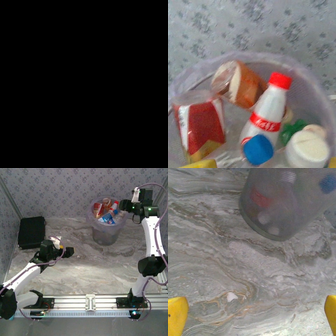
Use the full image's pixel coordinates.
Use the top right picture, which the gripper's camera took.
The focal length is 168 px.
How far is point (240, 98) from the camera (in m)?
0.235
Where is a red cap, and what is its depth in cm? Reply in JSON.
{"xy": [280, 80], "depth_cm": 22.1}
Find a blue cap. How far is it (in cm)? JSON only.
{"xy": [258, 149], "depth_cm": 17.6}
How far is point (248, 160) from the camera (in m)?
0.185
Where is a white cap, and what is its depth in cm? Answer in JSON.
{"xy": [307, 152], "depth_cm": 15.6}
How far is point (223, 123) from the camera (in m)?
0.257
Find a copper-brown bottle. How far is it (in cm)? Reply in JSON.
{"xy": [243, 85], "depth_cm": 22.8}
